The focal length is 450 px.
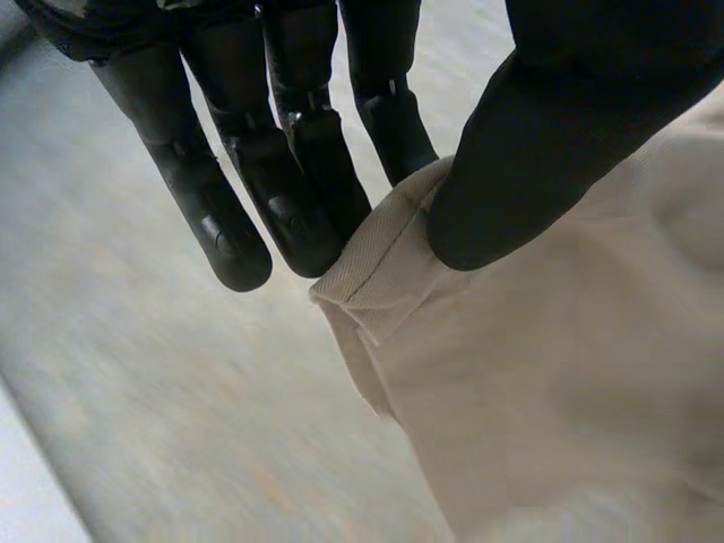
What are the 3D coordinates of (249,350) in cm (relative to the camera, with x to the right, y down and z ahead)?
(-16.8, 11.1, 65.6)

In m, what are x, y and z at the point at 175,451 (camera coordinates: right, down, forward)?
(-0.265, 0.250, 0.623)

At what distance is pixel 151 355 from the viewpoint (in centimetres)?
69.1

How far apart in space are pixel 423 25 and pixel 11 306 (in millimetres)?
905

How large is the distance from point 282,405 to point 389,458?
16.4 centimetres

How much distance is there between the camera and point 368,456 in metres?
0.564

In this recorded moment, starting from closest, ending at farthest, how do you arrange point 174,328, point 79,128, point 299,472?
1. point 299,472
2. point 174,328
3. point 79,128

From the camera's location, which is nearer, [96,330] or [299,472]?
[299,472]

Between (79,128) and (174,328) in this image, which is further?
(79,128)

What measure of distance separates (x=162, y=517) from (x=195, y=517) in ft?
0.162

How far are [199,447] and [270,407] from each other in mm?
115

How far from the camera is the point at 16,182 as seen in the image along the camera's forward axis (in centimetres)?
90.0

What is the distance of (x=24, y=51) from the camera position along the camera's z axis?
1.075 m

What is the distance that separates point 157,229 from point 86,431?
1.121ft

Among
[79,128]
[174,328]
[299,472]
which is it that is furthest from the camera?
[79,128]

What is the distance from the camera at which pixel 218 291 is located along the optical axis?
2.310ft

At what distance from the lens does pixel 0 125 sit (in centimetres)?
98.2

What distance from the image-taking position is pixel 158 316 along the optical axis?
713 millimetres

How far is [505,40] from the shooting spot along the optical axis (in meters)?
0.766

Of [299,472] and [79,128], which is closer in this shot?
[299,472]

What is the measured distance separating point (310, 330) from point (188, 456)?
9.55 inches

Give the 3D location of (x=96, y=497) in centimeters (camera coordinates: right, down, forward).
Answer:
(-37.8, 31.5, 62.4)

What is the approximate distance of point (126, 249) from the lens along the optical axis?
776 millimetres
